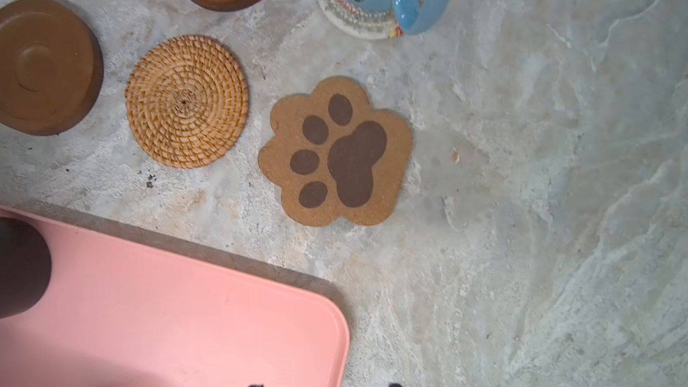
Would the whitish woven coaster at column 186, row 93 go between two walls 70mm apart? Write 1 for yes and 0 for no. 0
Can you tell how far the whitish woven coaster at column 186, row 93 is from the camera? In millimeters, please. Reply in plain English. Looks like 252mm.
I'd like to know the distance between the whitish woven coaster at column 186, row 93 and the tray at column 151, row 331. In millimeters, please. Reply in plain English. Straight line: 193mm.
